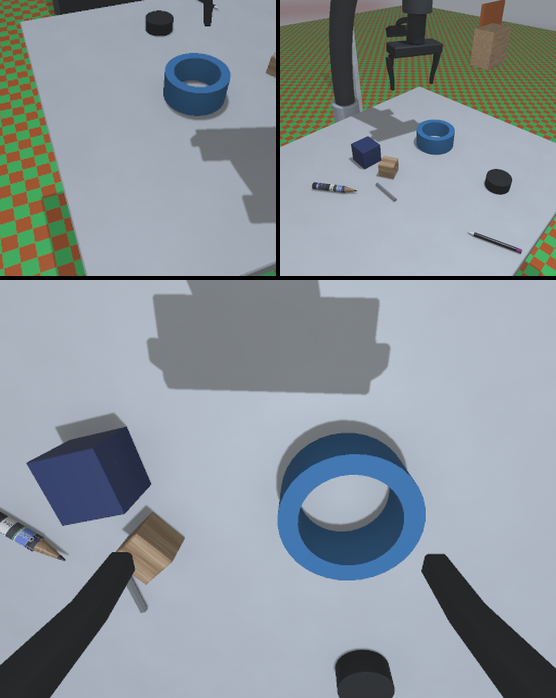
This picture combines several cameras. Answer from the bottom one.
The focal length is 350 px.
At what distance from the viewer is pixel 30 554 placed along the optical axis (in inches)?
13.74

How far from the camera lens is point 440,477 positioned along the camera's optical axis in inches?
11.29

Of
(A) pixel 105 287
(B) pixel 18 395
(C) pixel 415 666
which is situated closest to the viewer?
(A) pixel 105 287

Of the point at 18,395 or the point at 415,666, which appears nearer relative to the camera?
the point at 18,395

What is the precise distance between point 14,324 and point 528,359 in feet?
1.202

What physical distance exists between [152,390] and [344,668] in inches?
12.82

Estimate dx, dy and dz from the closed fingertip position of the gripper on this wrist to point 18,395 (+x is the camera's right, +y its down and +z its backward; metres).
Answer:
(-0.205, -0.101, -0.149)

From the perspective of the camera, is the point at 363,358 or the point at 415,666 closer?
the point at 363,358

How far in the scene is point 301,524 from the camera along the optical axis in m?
0.281

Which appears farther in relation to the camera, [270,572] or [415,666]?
[415,666]

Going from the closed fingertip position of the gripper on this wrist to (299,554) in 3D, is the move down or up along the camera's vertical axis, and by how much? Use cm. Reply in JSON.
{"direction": "down", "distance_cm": 2.3}

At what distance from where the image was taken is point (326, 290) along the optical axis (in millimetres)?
234

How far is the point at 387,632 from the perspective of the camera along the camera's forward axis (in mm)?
364

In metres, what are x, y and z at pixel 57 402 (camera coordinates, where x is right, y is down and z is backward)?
(-0.174, -0.068, -0.279)

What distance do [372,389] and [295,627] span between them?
0.815ft

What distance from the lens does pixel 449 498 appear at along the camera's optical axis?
29.4cm

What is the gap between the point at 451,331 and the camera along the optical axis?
24.0 centimetres

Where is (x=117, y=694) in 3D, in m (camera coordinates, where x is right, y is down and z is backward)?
(-0.199, 0.254, -0.438)

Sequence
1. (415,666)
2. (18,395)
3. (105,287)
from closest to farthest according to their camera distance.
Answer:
(105,287) < (18,395) < (415,666)

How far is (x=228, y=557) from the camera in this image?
33.6cm

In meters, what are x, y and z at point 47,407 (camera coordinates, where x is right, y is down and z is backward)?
(-0.184, -0.065, -0.281)

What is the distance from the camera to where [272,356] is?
0.254 metres

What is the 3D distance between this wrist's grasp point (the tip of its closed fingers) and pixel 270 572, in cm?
21.8

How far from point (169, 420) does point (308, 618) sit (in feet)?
0.772

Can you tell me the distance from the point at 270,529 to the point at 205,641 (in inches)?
6.42

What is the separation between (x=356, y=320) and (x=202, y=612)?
1.000 ft

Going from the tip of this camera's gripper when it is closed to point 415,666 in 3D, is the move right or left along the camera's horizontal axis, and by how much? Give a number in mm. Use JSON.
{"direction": "right", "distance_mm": 149}
